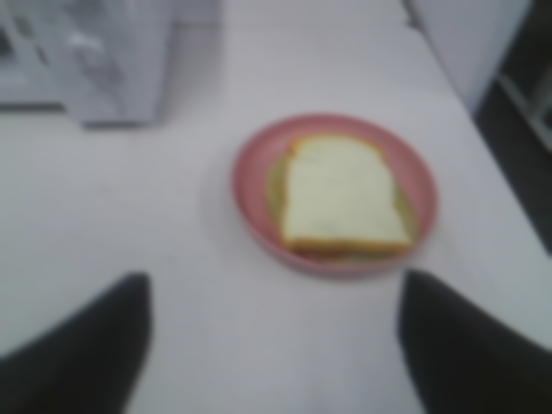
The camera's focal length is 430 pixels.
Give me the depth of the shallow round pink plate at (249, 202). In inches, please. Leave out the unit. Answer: 17.5
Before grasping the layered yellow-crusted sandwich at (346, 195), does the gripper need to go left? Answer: no
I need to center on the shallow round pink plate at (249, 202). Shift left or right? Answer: left
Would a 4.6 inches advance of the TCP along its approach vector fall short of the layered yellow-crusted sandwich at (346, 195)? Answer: yes
